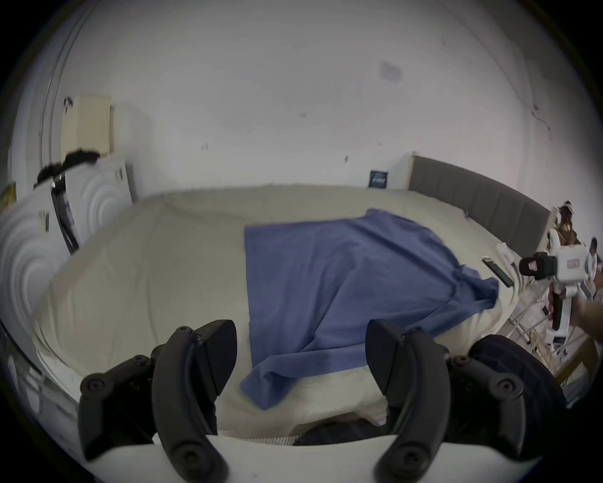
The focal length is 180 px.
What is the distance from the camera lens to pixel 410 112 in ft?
3.386

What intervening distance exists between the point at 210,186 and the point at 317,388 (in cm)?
124.3

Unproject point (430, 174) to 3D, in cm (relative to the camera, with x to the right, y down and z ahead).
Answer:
(94.4, -49.7, 103.4)

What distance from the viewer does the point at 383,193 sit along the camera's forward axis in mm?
1041

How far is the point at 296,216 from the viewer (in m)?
0.613

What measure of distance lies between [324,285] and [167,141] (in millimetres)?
1316

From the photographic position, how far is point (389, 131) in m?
1.111

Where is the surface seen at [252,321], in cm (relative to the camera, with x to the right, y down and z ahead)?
(-7.9, 12.5, 25.9)

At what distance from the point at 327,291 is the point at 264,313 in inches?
4.68

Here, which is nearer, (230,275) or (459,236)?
(230,275)

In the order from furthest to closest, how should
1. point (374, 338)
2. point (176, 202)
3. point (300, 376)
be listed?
point (176, 202), point (300, 376), point (374, 338)

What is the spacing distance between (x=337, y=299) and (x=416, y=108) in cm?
167.8

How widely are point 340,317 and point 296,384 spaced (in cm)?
12.7

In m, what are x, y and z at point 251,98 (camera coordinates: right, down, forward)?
(-0.314, -0.898, 0.850)

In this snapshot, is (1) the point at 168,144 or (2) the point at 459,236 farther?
(1) the point at 168,144

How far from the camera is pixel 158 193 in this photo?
1.001 meters

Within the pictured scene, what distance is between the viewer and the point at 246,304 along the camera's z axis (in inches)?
11.26

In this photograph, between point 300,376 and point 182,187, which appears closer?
point 300,376

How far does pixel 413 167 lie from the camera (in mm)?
1196

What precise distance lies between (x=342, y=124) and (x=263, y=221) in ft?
3.200

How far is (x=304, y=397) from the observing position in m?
0.166

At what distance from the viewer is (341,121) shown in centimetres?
103.0

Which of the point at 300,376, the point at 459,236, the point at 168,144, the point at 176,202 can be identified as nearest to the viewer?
the point at 300,376
